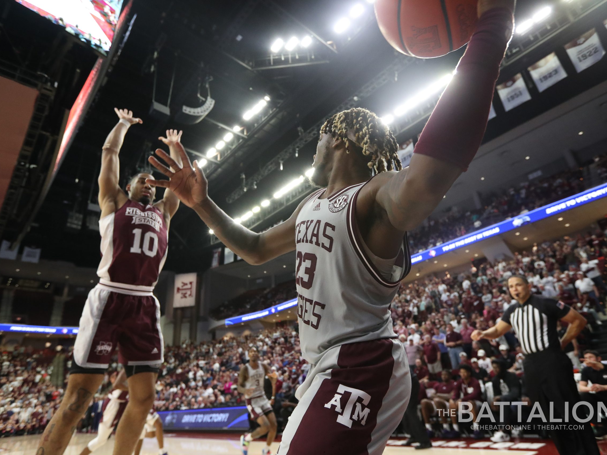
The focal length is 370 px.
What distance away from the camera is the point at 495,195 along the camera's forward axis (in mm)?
17247

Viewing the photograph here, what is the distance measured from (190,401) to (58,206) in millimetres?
11497

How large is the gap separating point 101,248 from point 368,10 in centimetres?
809

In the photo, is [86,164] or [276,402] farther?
[86,164]

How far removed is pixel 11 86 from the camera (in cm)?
540

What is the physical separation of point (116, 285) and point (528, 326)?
3404mm

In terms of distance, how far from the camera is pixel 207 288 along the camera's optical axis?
25108 mm

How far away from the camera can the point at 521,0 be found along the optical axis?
809 cm

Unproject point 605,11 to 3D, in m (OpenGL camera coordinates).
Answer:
(7.14, 5.10, -8.88)

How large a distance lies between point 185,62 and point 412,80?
19.9ft

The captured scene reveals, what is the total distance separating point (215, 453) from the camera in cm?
615

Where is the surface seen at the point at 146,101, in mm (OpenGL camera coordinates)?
(-4929, 3953, -11637)

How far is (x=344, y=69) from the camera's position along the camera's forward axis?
9.51m

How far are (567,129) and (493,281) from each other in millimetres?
7268

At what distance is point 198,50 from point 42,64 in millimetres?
3308

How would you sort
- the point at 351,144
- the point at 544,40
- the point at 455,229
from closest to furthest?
the point at 351,144
the point at 544,40
the point at 455,229

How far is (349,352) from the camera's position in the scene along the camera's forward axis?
1037mm

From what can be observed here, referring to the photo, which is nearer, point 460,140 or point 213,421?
point 460,140

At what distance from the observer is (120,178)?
14078mm

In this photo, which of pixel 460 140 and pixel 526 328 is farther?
pixel 526 328

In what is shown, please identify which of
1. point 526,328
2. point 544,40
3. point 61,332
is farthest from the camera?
point 61,332

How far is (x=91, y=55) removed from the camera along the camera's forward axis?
757cm

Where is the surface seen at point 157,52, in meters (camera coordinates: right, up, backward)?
(-3.47, 4.16, -8.82)
